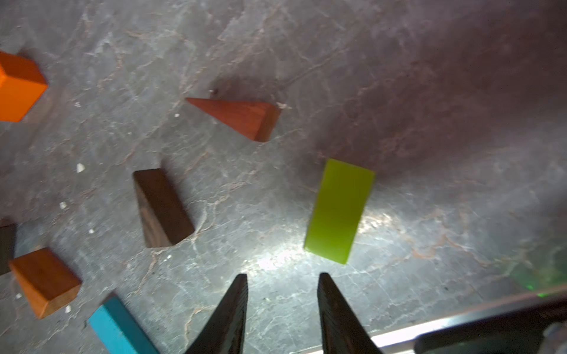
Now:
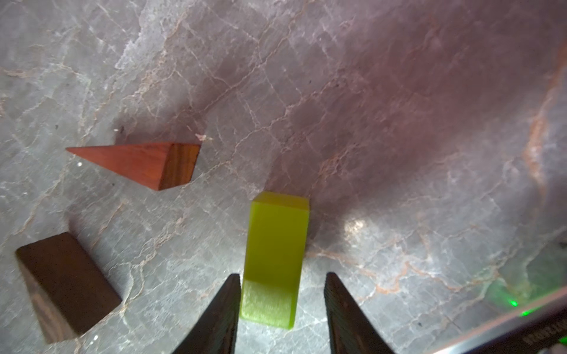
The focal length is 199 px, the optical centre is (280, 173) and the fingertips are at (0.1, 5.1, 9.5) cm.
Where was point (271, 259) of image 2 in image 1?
[336, 212]
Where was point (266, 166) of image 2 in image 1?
[333, 136]
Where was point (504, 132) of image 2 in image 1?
[556, 134]
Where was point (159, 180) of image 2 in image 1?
[256, 132]
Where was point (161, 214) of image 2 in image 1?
[238, 165]
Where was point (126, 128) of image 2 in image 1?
[219, 90]
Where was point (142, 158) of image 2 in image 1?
[246, 113]
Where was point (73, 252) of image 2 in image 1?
[165, 184]
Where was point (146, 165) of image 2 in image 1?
[248, 119]
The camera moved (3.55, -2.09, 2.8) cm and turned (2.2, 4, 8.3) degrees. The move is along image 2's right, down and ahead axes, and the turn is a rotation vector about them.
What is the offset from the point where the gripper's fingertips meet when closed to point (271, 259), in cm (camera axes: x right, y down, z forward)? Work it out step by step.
Same point in image 1: (336, 212)
Lens distortion: small
Corrected for the turn = (336, 212) rotated by (-2.2, -4, -8.3) degrees = (327, 212)
Parallax in x = 327 - 271 = 56 px
Pixels from centre = 327 - 280 = 47 px
Depth = (focal length × move right - pixels from centre × move ahead) / parallax = (199 × 3.55 - 47 × 2.8) / 56 = (706.45 - 131.6) / 56 = 574.85 / 56 = 10.3 cm
Right of the camera ≈ -0.4 cm
Down from the camera ≈ 4.1 cm
Offset = (right, down, depth) - fingertips = (-0.4, 4.1, 10.3) - (0.1, 5.1, 9.5) = (-0.5, -1.0, 0.8) cm
Between the fingers? maybe
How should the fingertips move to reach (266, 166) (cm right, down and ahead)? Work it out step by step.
Same point in image 1: (333, 136)
Lens distortion: small
Corrected for the turn = (333, 136) rotated by (-2.2, -4, -8.3) degrees = (313, 138)
Parallax in x = 313 - 266 = 47 px
Pixels from centre = 313 - 280 = 33 px
Depth = (focal length × move right - pixels from centre × move ahead) / parallax = (199 × 3.55 - 33 × 2.8) / 47 = (706.45 - 92.4) / 47 = 614.05 / 47 = 13.1 cm
Right of the camera = (x - centre x) × depth / focal length = (266 - 280) × 13.1 / 199 = -0.9 cm
Down from the camera = (y - centre y) × depth / focal length = (166 - 173) × 13.1 / 199 = -0.5 cm
Offset = (right, down, depth) - fingertips = (-0.9, -0.5, 13.1) - (0.1, 5.1, 9.5) = (-1.0, -5.6, 3.6) cm
Between the fingers? no
